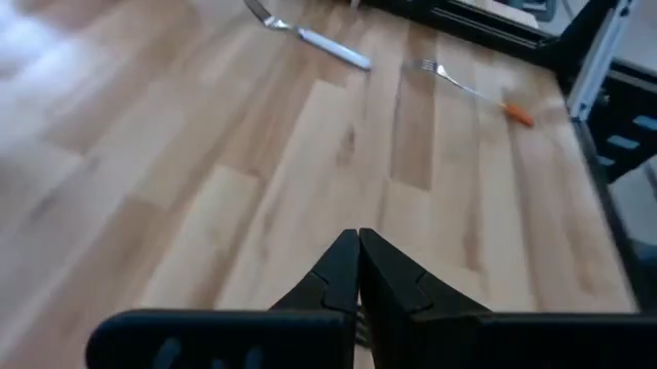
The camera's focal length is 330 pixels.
What distance separates the spot at (208,244) from the camera? Measure in m. No need to be exact. Return JSON.
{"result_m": 0.22}
How much distance separates the camera from the dark metal frame rail seen at (559,51)? Measure in m. No need to be exact. Return JSON.
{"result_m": 0.46}
Estimate, in the real 3D scene, the distance from the dark metal frame rail seen at (559,51) to the white-handled fork seen at (307,35). Measure in m. No need to be exact. Return JSON.
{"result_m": 0.36}
